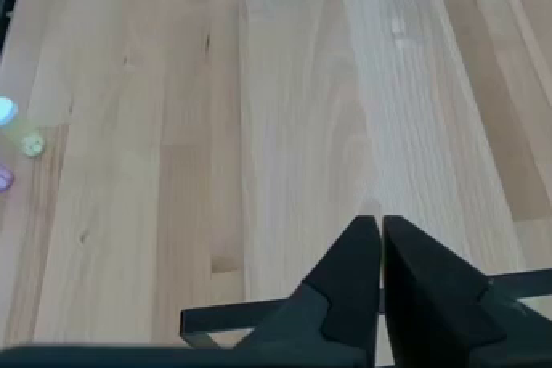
### I need to line up with the small whitish bottle located at (0, 116). How far sideways in m? Just the number. Count right as positive.
-0.293

### Is the small whitish bottle located at (0, 116) beyond where the jaws end up after a 0.2 meters advance along their pointing direction?
yes

